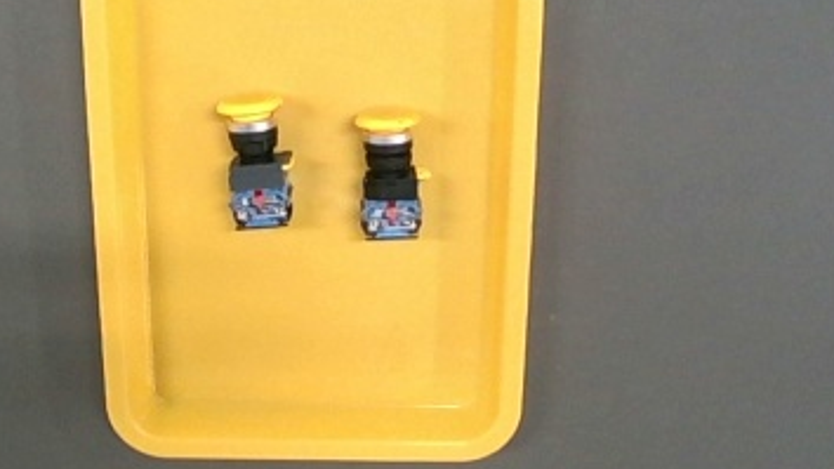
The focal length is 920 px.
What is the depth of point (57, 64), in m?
0.56
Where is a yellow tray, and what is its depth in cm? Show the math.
Pixel: (305, 340)
Edge pixels: (93, 189), (531, 193)
Apparent size = √((531 - 93)² + (193 - 189)²) = 438 px
True size ≈ 26.3 cm
Distance from the camera = focal length · true size / apparent size = 920 · 26.3 / 438 = 55.2 cm
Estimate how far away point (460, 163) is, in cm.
56.8
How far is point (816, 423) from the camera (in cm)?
60.6
